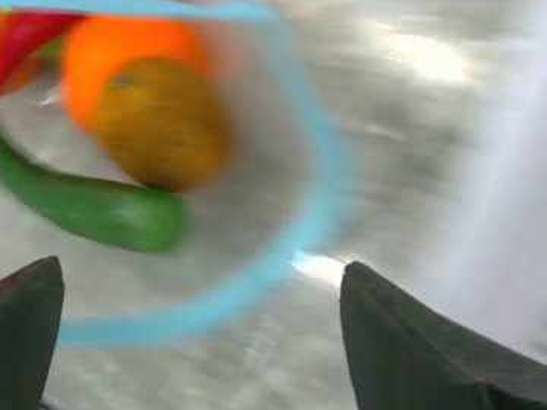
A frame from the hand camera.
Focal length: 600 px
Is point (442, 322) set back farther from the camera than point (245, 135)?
No.
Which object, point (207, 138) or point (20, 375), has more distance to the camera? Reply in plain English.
As for point (207, 138) and point (20, 375), the farther away is point (207, 138).
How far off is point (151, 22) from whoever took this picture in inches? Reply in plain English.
Point (151, 22) is at a depth of 10.7 inches.
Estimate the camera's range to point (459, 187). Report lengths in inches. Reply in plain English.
Looking through the camera, point (459, 187) is about 11.1 inches away.
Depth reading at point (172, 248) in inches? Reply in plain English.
Point (172, 248) has a depth from the camera of 10.3 inches.
